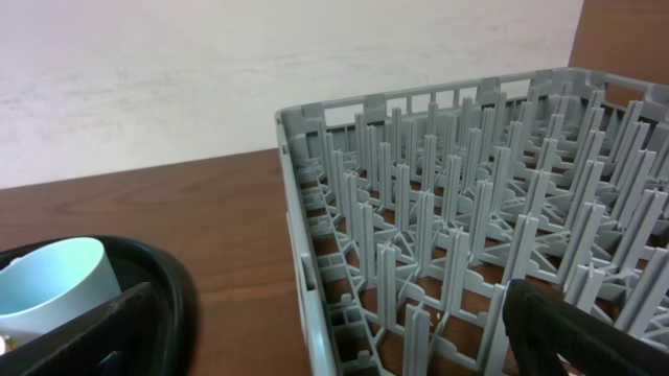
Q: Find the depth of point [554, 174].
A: 42 cm
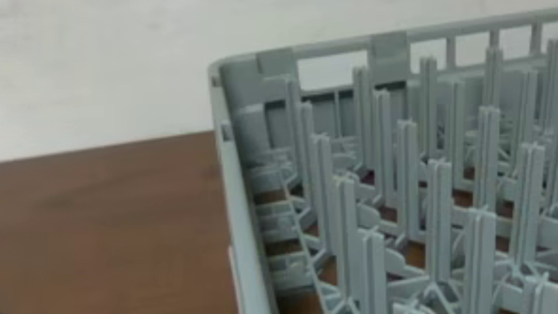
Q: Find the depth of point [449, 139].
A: 47 cm
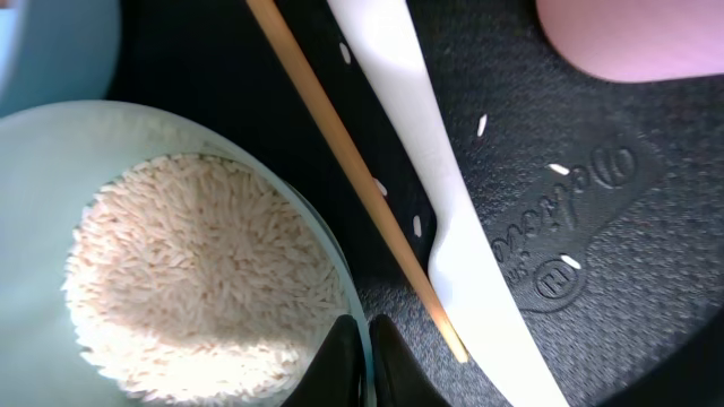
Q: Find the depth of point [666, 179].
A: 12 cm
